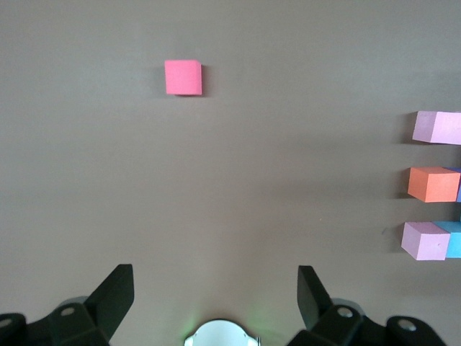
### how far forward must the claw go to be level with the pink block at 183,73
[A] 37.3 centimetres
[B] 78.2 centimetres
A

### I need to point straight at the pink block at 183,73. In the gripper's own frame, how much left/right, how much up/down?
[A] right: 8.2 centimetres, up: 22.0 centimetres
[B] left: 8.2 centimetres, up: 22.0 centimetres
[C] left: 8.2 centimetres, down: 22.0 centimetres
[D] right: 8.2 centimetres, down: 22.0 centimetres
B

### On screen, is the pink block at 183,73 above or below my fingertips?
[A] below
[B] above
B

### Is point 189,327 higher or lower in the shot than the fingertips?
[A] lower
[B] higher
A

